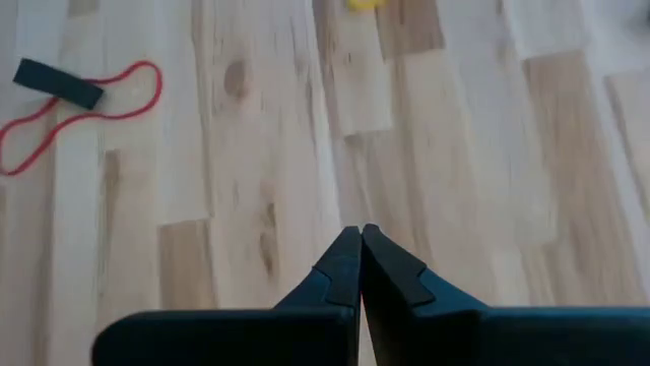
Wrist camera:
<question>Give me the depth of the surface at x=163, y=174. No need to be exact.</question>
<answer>24 cm.</answer>
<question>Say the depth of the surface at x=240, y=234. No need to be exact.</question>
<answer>22 cm.</answer>
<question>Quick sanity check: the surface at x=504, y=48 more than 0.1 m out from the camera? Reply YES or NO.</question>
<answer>YES.</answer>
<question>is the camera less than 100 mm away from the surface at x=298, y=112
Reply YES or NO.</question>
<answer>NO.</answer>
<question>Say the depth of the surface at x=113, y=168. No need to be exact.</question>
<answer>25 cm.</answer>
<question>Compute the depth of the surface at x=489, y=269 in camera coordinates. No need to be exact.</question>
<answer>20 cm.</answer>
